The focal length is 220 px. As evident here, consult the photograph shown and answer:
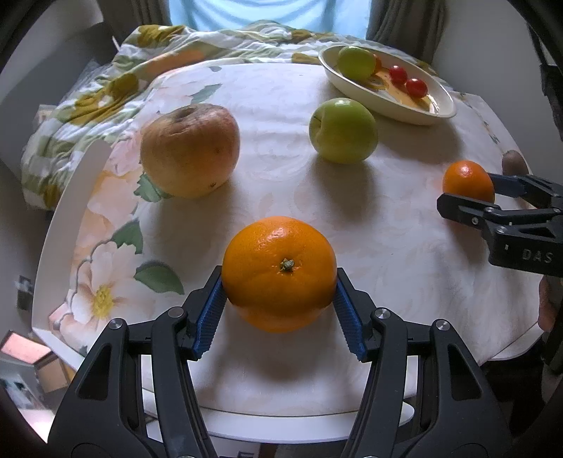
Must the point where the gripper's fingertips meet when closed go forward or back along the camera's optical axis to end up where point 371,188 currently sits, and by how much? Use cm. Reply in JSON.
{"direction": "forward", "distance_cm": 3.1}

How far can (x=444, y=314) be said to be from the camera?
11.2cm

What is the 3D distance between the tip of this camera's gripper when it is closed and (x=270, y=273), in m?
0.048

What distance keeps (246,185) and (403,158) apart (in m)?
0.148

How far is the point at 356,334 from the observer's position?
6.9 centimetres

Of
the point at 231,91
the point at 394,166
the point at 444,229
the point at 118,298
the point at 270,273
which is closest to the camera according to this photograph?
the point at 270,273

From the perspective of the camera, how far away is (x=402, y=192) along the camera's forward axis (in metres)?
0.160

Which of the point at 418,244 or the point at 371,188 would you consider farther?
the point at 371,188

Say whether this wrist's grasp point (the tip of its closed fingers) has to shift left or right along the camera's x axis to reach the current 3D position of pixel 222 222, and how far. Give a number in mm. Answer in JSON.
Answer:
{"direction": "left", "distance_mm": 40}

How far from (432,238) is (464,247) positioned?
0.040m

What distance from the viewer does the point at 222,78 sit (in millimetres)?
251

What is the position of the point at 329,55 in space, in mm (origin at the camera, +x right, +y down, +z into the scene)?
(70, -226, 240)

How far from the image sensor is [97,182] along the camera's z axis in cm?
15.9

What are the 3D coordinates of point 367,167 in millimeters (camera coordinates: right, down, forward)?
(74, -41, 172)

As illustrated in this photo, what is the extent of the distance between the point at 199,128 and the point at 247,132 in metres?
0.086

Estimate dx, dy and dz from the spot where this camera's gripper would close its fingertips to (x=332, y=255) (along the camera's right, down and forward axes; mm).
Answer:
(24, -16, -32)

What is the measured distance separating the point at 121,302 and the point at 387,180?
23.1 cm

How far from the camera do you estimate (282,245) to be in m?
0.090

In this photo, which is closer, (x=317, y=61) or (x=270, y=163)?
(x=270, y=163)

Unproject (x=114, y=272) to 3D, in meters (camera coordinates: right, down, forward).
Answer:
(-0.129, 0.044, 0.128)

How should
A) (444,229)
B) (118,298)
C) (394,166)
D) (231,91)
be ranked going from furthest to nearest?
(231,91) > (394,166) > (444,229) > (118,298)

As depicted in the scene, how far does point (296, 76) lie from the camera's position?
0.816 ft

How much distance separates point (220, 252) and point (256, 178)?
63 mm

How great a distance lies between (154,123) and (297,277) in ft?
0.430

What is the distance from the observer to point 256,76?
0.250 meters

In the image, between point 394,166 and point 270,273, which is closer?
point 270,273

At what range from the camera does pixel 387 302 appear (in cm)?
12.0
